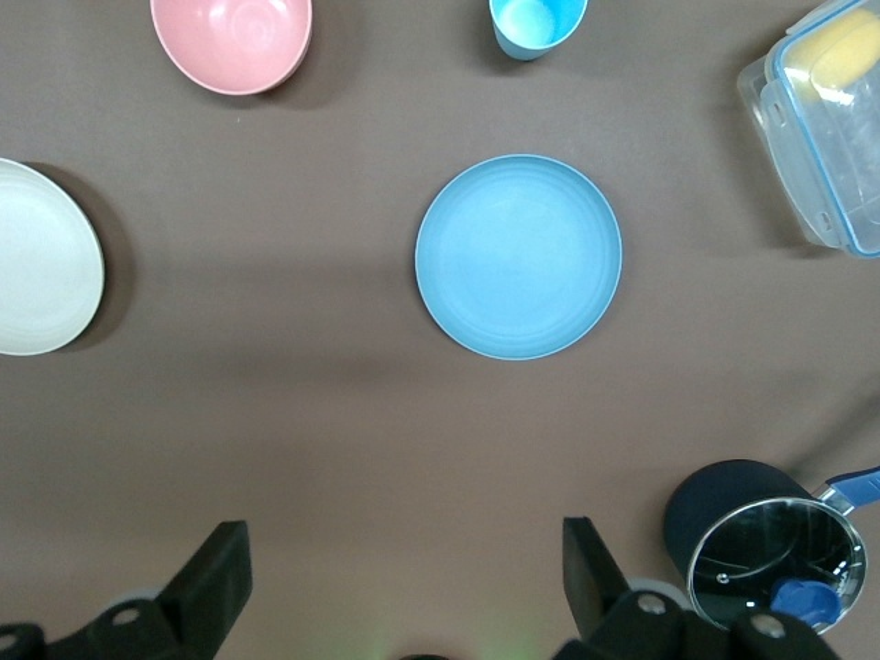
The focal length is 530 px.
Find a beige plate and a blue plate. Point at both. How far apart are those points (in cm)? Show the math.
Beige plate: at (41, 257), depth ~ 53.6 cm
Blue plate: at (519, 257), depth ~ 53.7 cm
Gap in the image plane ~ 48.5 cm
Depth gap = 53.7 - 53.6 = 0.1 cm
Total distance = sqrt(gap in the image plane**2 + depth gap**2) = sqrt(48.5**2 + 0.1**2) = 48.5 cm
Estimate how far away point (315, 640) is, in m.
0.655
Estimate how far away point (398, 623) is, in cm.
64.6
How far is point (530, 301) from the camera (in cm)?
54.6
